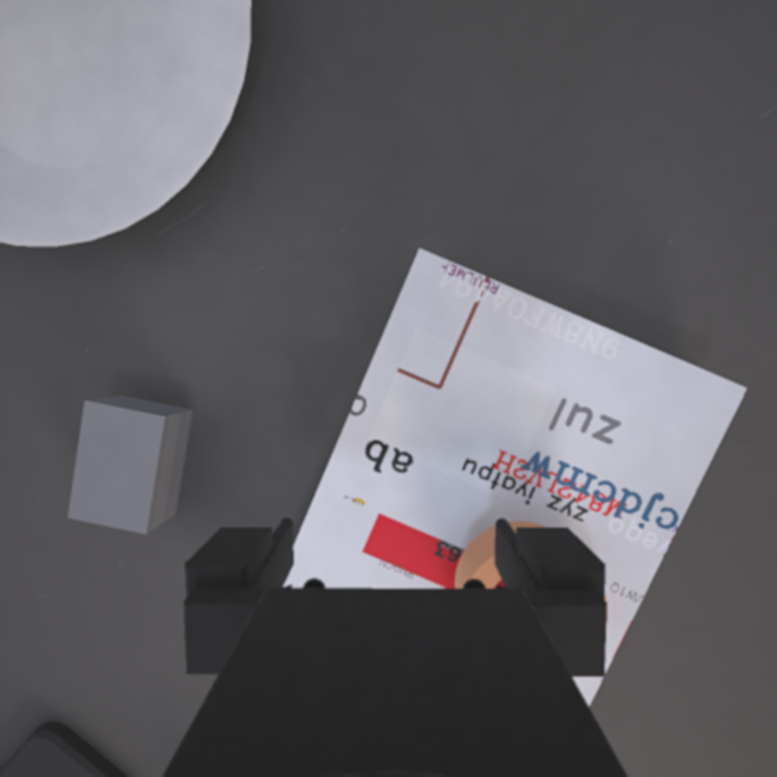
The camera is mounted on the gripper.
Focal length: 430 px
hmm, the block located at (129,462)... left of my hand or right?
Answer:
left
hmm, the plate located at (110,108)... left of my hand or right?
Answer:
left
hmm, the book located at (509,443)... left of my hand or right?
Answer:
right
